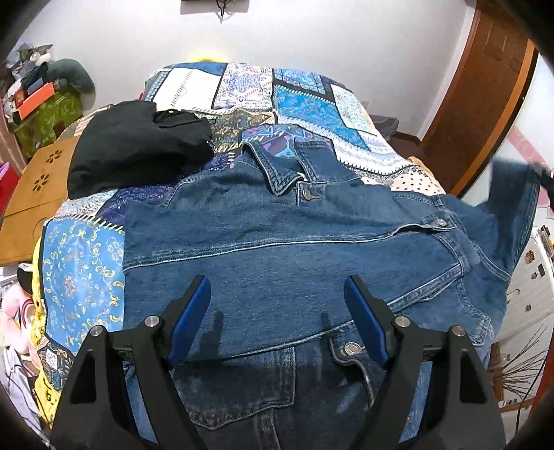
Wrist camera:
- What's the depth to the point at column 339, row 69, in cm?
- 121.8 cm.
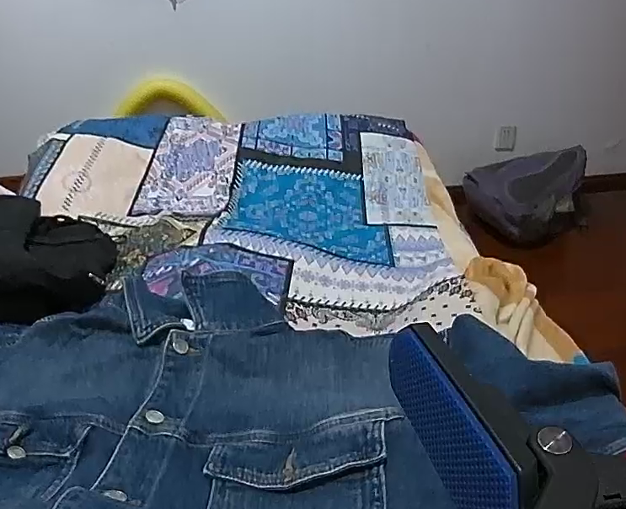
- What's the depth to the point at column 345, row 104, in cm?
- 172.7 cm.
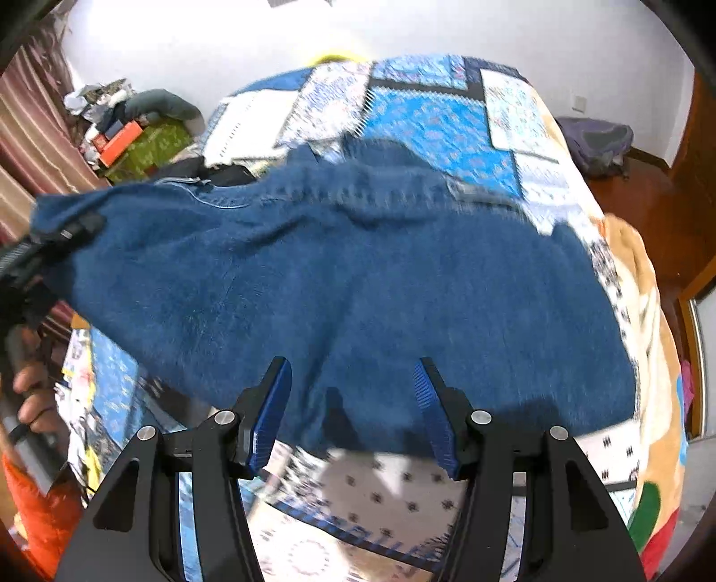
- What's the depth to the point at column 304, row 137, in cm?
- 46.1 cm.
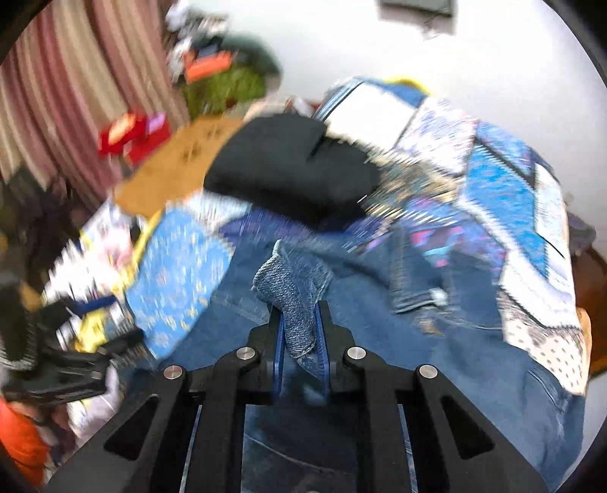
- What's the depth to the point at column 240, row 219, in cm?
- 36.9 cm.
